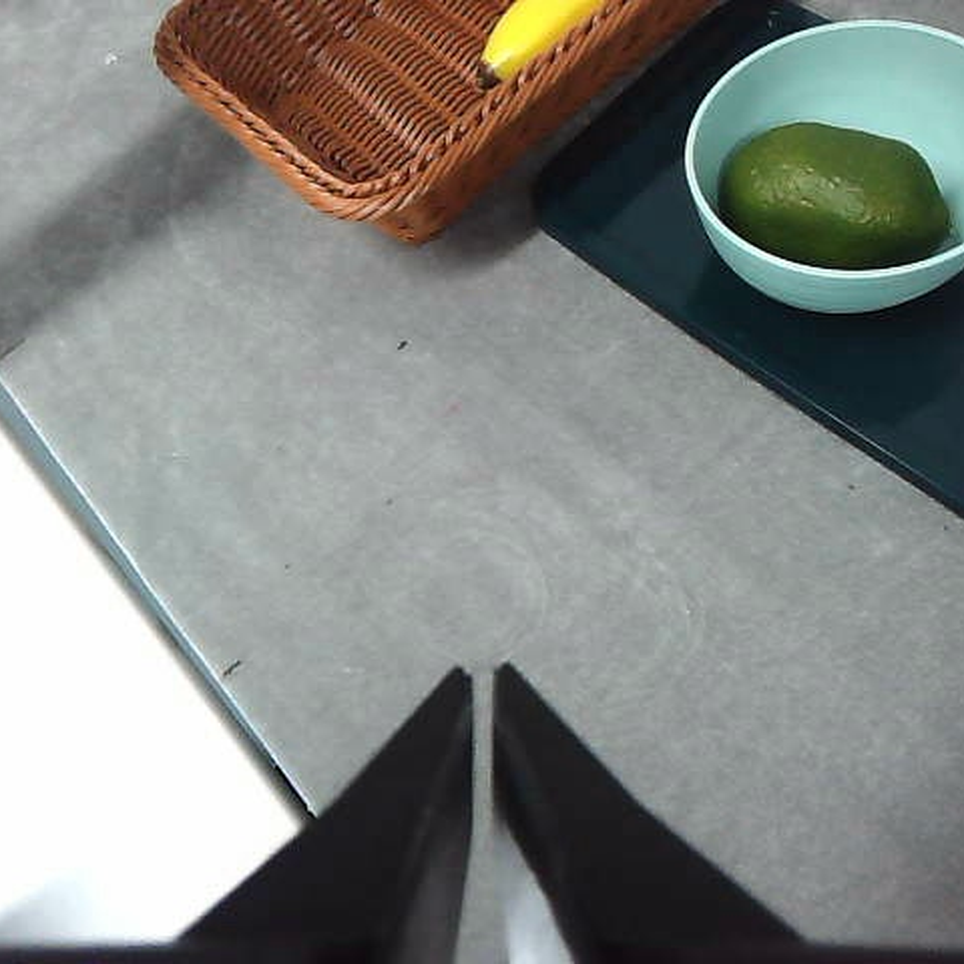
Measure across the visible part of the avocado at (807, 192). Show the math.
Actual span: about 8.4 cm
Endpoints: (719, 178), (951, 217)
Apparent span = sqrt((951 - 719)^2 + (217 - 178)^2) = 235 px
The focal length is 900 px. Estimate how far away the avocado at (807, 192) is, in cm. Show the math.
Distance from the camera = focal length * actual span / apparent span = 900 * 8.4 / 235 = 32.2 cm
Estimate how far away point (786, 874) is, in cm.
29.1
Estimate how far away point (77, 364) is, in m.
0.45
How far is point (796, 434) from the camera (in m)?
0.35
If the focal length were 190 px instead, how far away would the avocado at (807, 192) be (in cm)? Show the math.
Distance from the camera = focal length * actual span / apparent span = 190 * 8.4 / 235 = 6.8 cm
